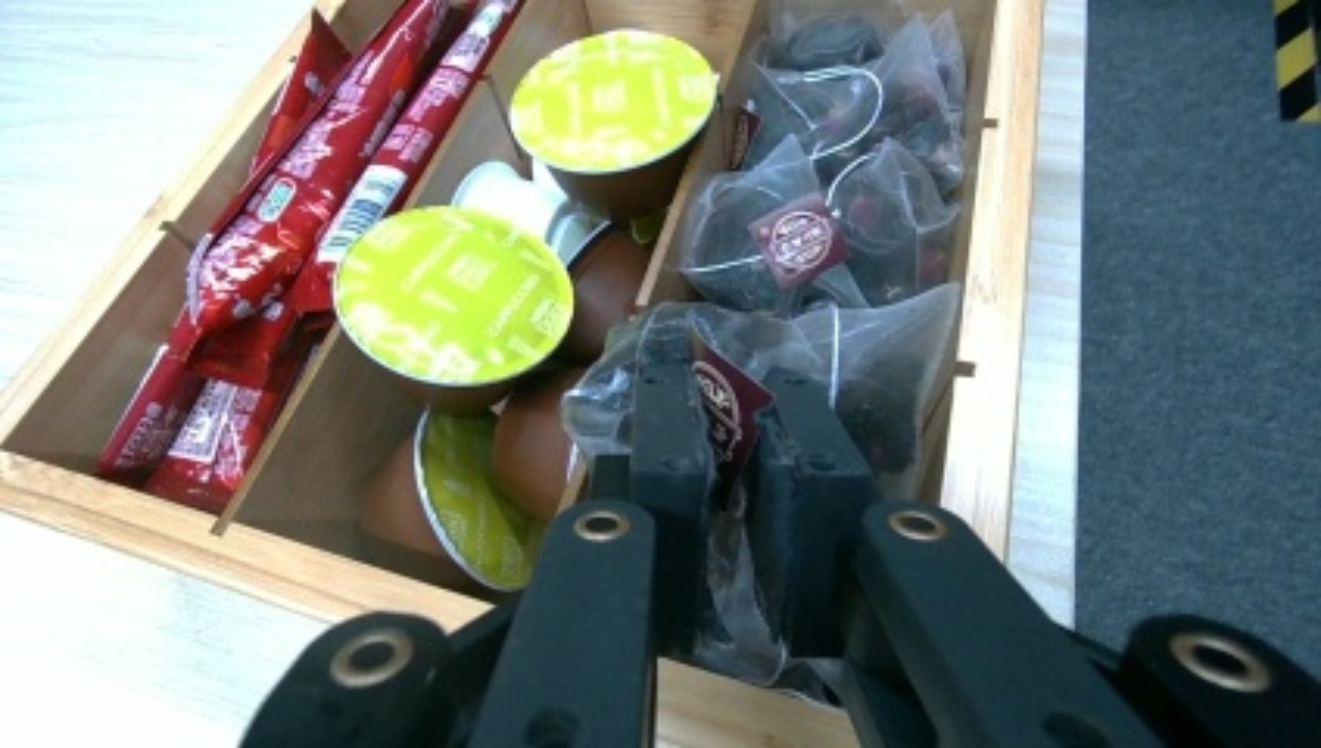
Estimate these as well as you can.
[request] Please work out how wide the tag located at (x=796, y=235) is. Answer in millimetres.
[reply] 19 millimetres
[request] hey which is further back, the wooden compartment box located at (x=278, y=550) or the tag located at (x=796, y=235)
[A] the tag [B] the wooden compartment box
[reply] [A]
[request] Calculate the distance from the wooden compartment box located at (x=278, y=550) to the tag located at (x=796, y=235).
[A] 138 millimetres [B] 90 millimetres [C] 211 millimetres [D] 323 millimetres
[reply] [A]
